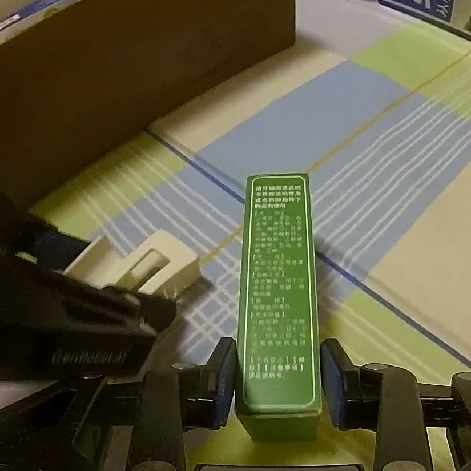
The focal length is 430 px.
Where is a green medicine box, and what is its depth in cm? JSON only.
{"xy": [278, 401], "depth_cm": 11.7}
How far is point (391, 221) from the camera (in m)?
0.246
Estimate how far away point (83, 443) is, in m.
0.065
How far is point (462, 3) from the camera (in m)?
0.348
